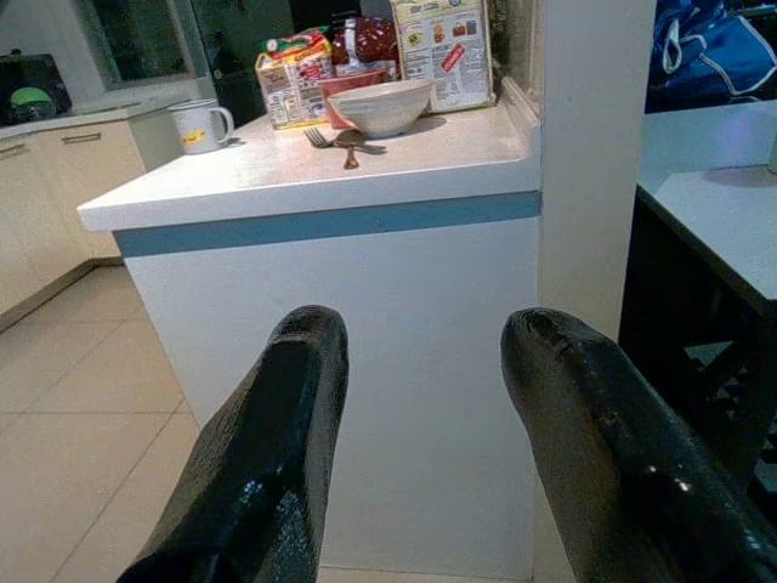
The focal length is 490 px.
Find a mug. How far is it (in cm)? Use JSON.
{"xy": [200, 132], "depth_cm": 81.3}
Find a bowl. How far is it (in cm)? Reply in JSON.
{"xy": [384, 109], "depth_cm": 67.1}
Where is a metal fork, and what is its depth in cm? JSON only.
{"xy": [317, 139], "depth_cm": 74.4}
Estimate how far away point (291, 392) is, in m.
0.067
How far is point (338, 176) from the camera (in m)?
0.548
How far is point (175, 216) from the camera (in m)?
0.586
